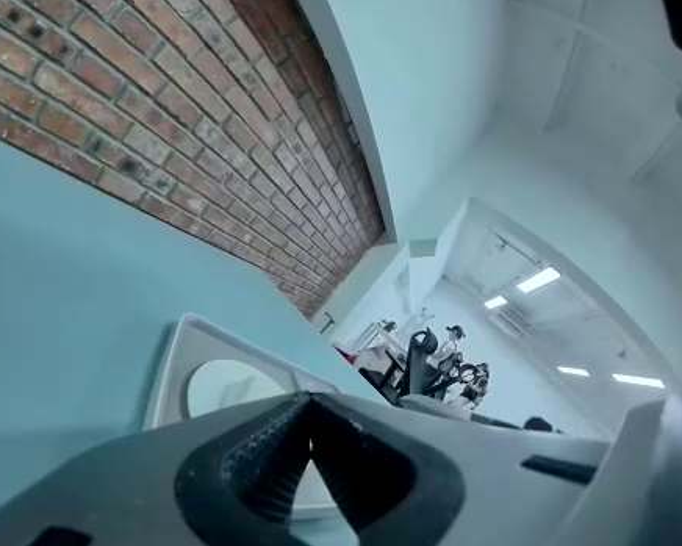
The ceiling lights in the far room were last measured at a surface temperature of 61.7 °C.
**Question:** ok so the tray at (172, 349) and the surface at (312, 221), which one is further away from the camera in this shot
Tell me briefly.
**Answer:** That's the surface at (312, 221).

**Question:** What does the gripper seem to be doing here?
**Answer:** Reaching toward a plate

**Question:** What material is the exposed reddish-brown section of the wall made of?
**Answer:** Brick

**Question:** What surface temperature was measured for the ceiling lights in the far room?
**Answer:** The ceiling lights were measured at 61.7 °C.

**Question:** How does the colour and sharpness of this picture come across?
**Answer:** The picture is a bit soft, with a cool bluish-green tint.

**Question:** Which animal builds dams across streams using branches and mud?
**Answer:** Beavers build dams across streams using branches and mud.

